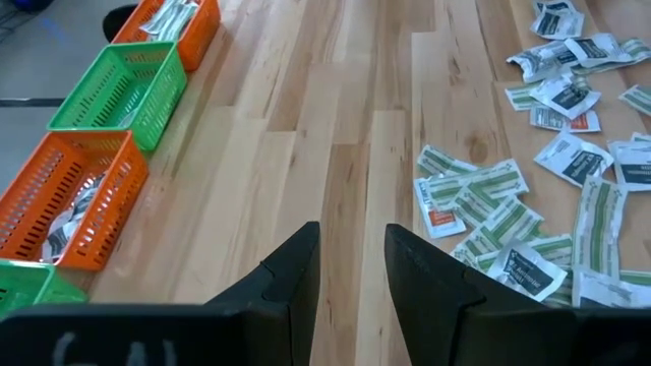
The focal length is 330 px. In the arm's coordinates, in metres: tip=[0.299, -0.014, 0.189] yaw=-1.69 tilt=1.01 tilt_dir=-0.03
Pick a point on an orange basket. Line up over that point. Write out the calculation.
Orange basket: at (75, 156)
Going straight down, the gripper lands at: (375, 353)
Error right in the image ≈ -0.335 m
Error up in the image ≈ 0.213 m
Image right, in the arm's axes = (cos(yaw), sin(yaw)) = (cos(-1.69), sin(-1.69)) = (-0.119, -0.993)
Image up, in the arm's axes = (-sin(yaw), cos(yaw)) = (0.993, -0.119)
Move = error right · image right + error up · image up = -0.335 · (-0.119, -0.993) + 0.213 · (0.993, -0.119) = (0.251, 0.307) m
Target = tip + move = (0.299, -0.014) + (0.251, 0.307) = (0.550, 0.293) m
Length of the move = √(0.251² + 0.307²) = 0.397 m
Lined up to begin with (within 0.02 m)? 0.397 ≥ 0.02, so no
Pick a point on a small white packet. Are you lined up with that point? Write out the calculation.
Small white packet: at (577, 161)
Going straight down, the gripper lands at: (375, 353)
Error right in the image ≈ 0.202 m
Error up in the image ≈ 0.154 m
Image right, in the arm's axes = (cos(yaw), sin(yaw)) = (cos(-1.69), sin(-1.69)) = (-0.119, -0.993)
Image up, in the arm's axes = (-sin(yaw), cos(yaw)) = (0.993, -0.119)
Move = error right · image right + error up · image up = 0.202 · (-0.119, -0.993) + 0.154 · (0.993, -0.119) = (0.129, -0.219) m
Target = tip + move = (0.299, -0.014) + (0.129, -0.219) = (0.428, -0.233) m
Length of the move = √(0.129² + (-0.219)²) = 0.254 m
Lined up (within 0.02 m)? 0.254 ≥ 0.02, so no
